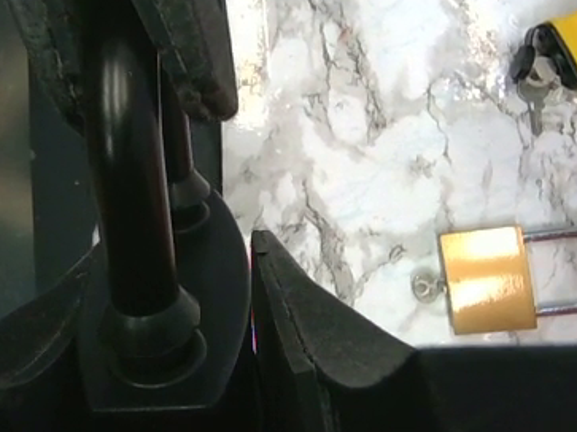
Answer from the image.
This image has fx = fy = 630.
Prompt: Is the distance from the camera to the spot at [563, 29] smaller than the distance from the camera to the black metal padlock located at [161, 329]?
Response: no

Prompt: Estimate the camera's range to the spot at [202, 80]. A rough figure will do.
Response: 73 mm

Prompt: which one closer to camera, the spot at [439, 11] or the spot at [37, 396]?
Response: the spot at [37, 396]

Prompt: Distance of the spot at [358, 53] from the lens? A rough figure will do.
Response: 437 mm

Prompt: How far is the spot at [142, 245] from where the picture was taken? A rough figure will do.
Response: 78 mm

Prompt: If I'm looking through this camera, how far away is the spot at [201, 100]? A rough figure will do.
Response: 76 mm

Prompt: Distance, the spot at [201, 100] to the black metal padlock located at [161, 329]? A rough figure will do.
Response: 31 mm

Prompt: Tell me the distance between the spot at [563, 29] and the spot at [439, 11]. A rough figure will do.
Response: 79 mm

